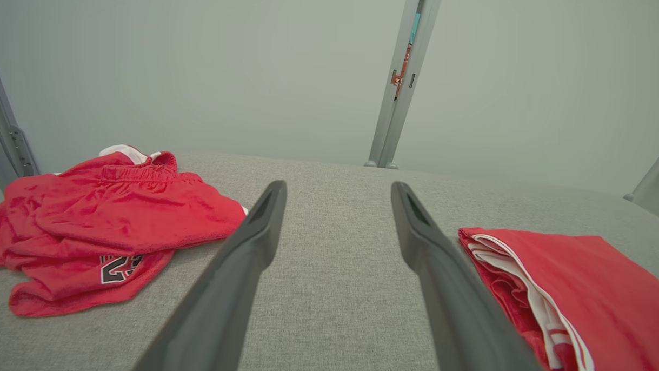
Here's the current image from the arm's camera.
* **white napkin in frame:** False
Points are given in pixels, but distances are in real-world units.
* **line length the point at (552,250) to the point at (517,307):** 0.093 meters
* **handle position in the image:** Not in frame
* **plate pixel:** Not in view
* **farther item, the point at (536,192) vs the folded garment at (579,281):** The point at (536,192)
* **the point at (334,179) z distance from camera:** 0.405 meters
